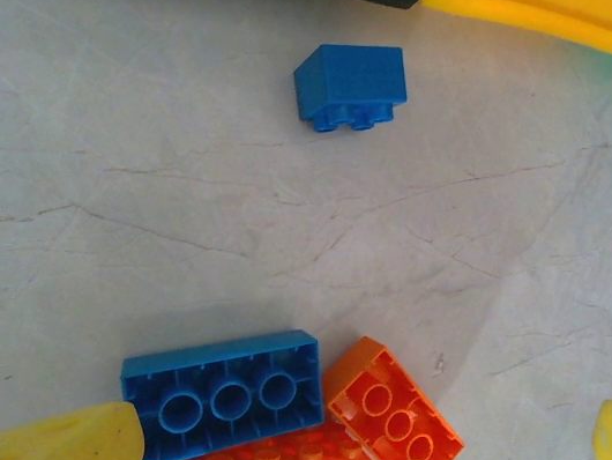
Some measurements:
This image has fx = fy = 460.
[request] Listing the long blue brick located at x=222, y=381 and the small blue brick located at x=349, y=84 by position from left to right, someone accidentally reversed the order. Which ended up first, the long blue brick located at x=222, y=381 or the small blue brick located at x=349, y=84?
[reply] the small blue brick
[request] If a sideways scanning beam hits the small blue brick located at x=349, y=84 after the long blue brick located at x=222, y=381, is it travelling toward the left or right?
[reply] right
